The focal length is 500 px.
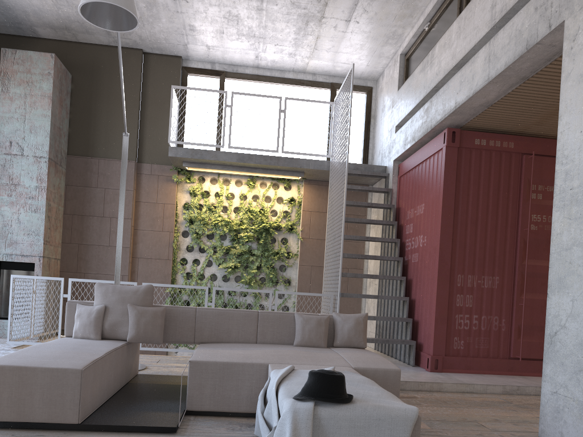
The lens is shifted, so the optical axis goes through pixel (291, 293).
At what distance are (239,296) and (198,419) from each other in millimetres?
5561

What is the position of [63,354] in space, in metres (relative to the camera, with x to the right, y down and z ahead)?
(-1.67, 0.45, 3.65)

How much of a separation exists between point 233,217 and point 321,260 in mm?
1816

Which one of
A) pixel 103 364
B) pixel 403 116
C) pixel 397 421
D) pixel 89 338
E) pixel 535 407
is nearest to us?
pixel 397 421

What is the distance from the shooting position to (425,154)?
6994 millimetres

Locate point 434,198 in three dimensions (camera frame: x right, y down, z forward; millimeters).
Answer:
(1897, -1257, 6615)

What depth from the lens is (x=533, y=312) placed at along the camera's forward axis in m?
6.45

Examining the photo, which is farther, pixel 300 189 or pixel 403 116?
pixel 300 189

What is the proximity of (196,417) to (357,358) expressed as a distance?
1.43 m

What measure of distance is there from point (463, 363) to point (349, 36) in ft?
17.7

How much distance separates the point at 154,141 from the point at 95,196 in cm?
143

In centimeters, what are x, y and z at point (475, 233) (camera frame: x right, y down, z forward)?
(235, -77, 639)

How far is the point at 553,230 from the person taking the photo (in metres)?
3.87

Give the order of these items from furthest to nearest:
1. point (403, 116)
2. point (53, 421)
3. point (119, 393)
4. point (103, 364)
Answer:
point (403, 116)
point (119, 393)
point (103, 364)
point (53, 421)

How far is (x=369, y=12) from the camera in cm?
724

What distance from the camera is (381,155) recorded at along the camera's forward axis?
892 centimetres

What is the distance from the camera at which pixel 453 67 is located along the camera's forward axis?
5997 millimetres

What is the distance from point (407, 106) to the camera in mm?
7621

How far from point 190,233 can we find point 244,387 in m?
5.79

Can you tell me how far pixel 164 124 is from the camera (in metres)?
8.98

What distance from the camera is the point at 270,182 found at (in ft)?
30.6

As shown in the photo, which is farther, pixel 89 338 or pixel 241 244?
pixel 241 244

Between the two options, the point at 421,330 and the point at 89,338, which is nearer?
the point at 89,338
